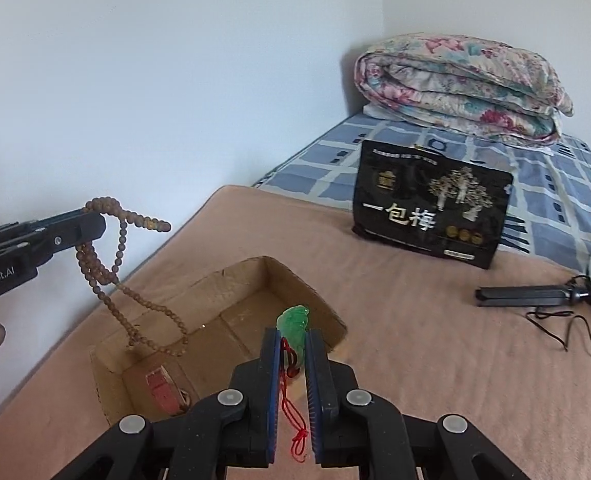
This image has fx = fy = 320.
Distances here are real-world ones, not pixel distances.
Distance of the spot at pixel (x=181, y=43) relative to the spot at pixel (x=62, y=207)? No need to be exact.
Around 0.34 m

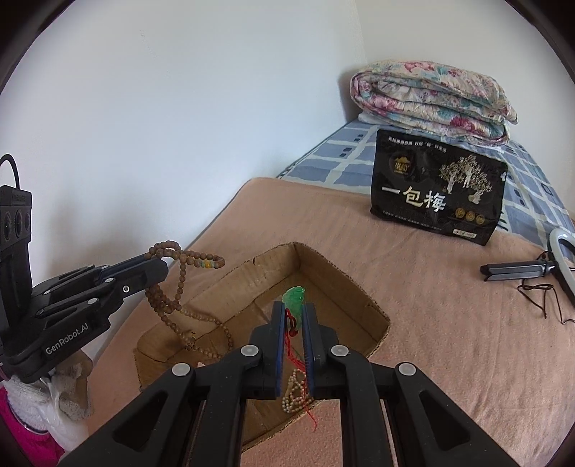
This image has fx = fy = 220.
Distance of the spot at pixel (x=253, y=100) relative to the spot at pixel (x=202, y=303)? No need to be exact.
Around 0.47 m

